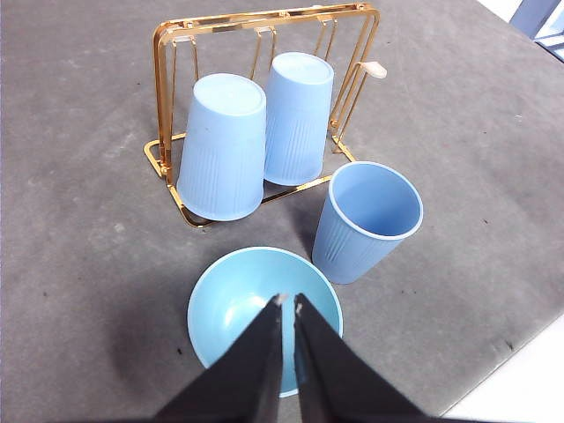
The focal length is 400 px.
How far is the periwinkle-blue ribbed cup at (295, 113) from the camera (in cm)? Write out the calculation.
True size ≈ 12.5 cm
Edges: (289, 184), (302, 53)
Size in the image = √((302 − 289)² + (184 − 53)²) = 132 px
Depth = focal length × true size ÷ size in the image = 400 × 12.5 ÷ 132 = 37.9 cm
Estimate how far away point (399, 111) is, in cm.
60.8
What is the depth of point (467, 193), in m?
0.529
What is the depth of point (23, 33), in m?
0.531
